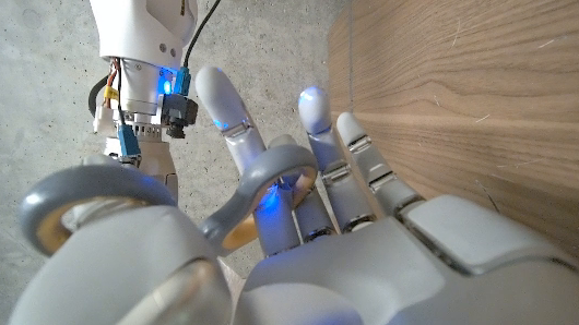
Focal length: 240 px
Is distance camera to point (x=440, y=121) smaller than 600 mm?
yes
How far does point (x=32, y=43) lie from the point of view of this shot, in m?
0.688 m
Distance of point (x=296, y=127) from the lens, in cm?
76.4 cm
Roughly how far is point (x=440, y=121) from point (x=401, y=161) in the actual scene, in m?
0.092 m
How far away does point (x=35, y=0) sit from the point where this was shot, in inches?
26.5 in
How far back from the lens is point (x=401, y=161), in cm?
33.4 cm
